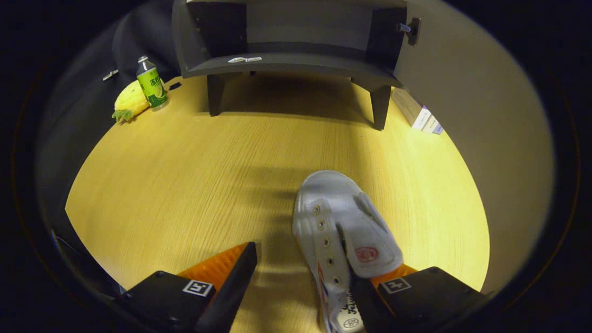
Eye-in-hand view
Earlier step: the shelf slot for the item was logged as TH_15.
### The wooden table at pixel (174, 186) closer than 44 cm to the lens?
Yes.

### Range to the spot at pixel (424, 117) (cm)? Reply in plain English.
The spot at pixel (424, 117) sits about 30.1 cm away.

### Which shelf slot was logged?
The logged shelf slot was TH_15.

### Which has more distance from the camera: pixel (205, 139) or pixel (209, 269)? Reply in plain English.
That would be pixel (205, 139).

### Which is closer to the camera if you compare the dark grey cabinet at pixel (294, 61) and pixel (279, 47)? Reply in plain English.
The nearer one is the dark grey cabinet at pixel (294, 61).

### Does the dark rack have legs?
Yes, it does.

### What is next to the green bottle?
A yellow object with a green end is next to the green bottle.

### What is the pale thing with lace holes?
A shoe.

